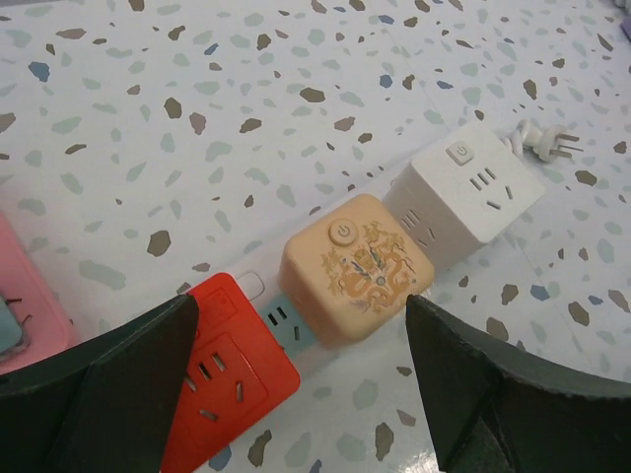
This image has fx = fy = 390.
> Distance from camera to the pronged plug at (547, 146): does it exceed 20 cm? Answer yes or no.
yes
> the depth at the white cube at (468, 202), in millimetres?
The white cube at (468, 202) lies at roughly 198 mm from the camera.
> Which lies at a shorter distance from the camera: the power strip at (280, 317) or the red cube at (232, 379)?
Of the red cube at (232, 379) and the power strip at (280, 317), the one nearer the lens is the red cube.
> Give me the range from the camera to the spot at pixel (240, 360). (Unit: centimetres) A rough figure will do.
Looking through the camera, the spot at pixel (240, 360) is about 15 cm away.
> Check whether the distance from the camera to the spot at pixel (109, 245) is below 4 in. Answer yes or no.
no
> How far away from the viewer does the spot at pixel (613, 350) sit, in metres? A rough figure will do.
From the viewpoint of this photo, the spot at pixel (613, 350) is 0.28 m away.
